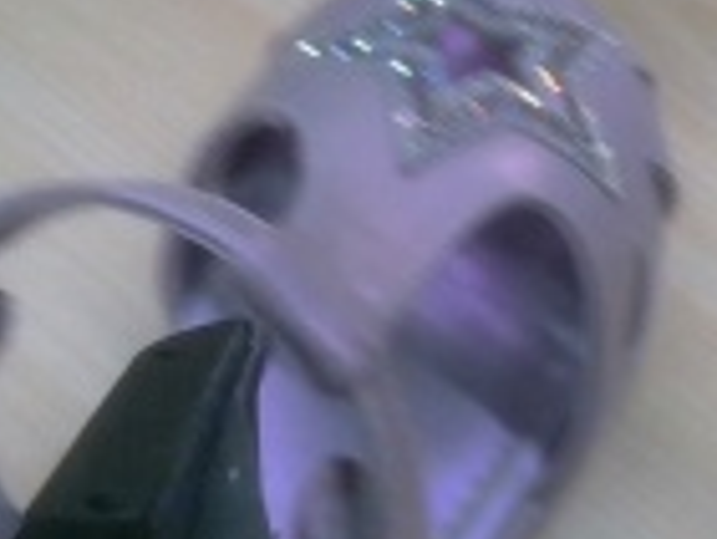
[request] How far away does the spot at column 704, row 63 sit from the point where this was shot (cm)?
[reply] Somewhere near 22.1 centimeters.
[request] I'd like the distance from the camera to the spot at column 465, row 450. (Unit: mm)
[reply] It's roughly 162 millimeters from the lens.
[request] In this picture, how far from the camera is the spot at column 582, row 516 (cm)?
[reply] It's 16.3 centimeters away.
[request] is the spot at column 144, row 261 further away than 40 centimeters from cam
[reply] no
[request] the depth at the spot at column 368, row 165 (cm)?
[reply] 13.5 centimeters from the camera.
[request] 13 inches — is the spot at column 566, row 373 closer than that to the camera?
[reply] yes
